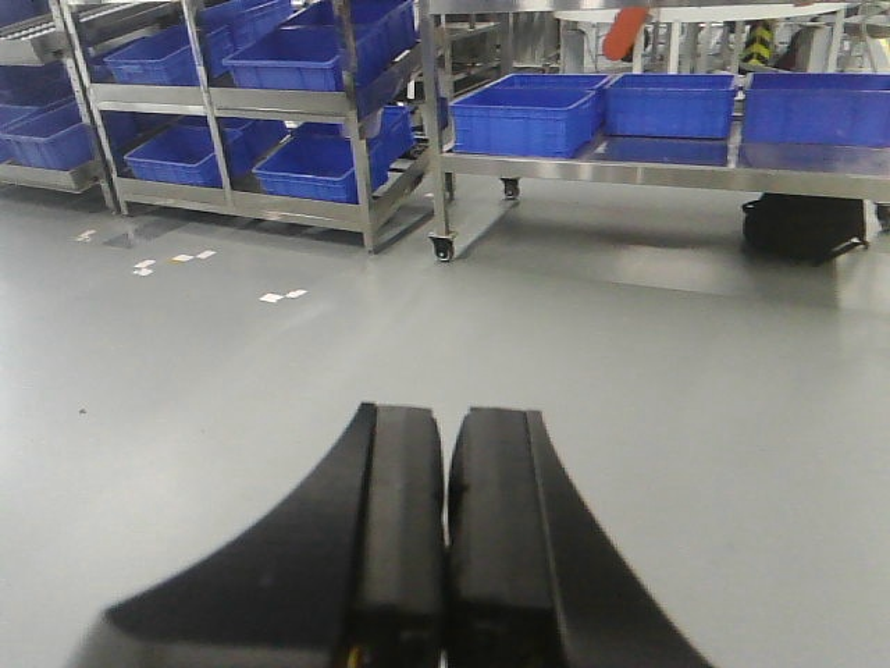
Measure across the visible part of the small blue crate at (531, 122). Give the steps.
Real span ~ 45.2 cm
Edges: (455, 122), (593, 122)
Span in the image = 593 - 455 = 138 px
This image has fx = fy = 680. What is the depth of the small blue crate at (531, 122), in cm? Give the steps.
Distance from the camera = focal length * real span / span in the image = 680 * 45.2 / 138 = 222.7 cm
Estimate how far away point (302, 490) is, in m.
0.098
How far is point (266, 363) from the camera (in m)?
1.864
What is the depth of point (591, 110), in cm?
226.8
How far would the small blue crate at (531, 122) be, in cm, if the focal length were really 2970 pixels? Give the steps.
Distance from the camera = focal length * real span / span in the image = 2970 * 45.2 / 138 = 972.8 cm
